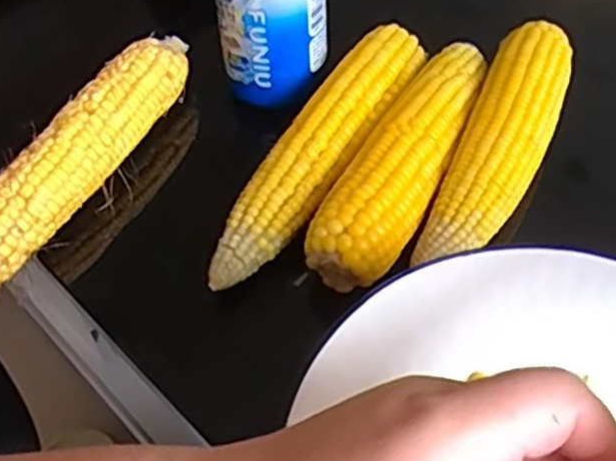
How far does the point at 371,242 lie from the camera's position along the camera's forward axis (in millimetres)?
340

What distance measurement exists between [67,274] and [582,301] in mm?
277

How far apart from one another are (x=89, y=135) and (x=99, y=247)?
0.069 m

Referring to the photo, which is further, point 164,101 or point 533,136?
point 164,101

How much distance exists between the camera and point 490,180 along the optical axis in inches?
14.37

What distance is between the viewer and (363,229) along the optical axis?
1.115ft

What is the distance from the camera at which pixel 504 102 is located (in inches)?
15.41

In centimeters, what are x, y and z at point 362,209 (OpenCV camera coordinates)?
(2.6, -1.0, 34.5)

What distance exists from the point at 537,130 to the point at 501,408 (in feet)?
0.802

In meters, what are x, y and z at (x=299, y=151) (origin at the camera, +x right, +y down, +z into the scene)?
(-0.005, -0.042, 0.383)

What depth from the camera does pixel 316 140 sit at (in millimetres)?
387

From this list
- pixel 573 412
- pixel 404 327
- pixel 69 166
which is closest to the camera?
pixel 573 412

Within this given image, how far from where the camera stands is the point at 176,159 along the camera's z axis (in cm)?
47.5

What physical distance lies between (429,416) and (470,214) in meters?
0.198

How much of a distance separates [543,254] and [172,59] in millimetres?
265

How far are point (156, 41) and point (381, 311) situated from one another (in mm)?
255

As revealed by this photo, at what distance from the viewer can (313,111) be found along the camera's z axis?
0.397 metres

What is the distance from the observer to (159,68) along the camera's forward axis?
1.431 ft

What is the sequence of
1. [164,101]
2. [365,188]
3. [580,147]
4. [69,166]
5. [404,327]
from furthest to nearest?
[580,147], [164,101], [69,166], [365,188], [404,327]

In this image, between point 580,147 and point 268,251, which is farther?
point 580,147

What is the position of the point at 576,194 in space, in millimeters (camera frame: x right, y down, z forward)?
(986, -134, 2638)

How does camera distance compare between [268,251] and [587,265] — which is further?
[268,251]

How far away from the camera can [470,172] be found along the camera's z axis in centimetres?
36.8
